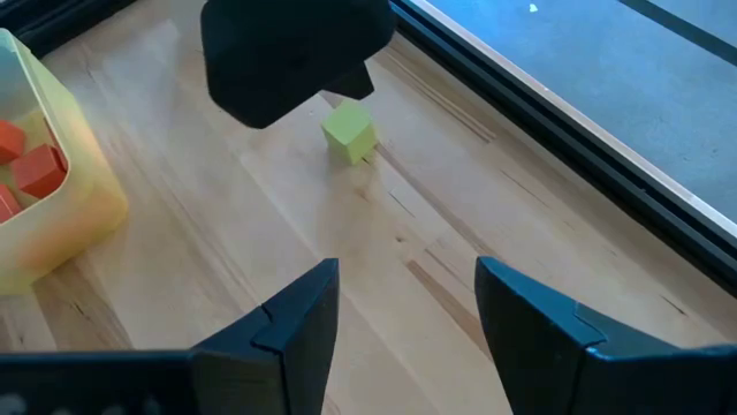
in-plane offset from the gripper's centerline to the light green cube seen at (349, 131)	left: 3 centimetres and up: 1 centimetre
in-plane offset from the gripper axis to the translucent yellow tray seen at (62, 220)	left: 22 centimetres and down: 4 centimetres
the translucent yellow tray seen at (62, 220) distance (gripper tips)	26 centimetres
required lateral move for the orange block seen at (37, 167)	left
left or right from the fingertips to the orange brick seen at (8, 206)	left
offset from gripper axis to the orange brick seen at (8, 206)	left: 30 centimetres and down: 5 centimetres
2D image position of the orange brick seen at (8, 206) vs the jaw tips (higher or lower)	higher
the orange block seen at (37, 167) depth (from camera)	28 centimetres
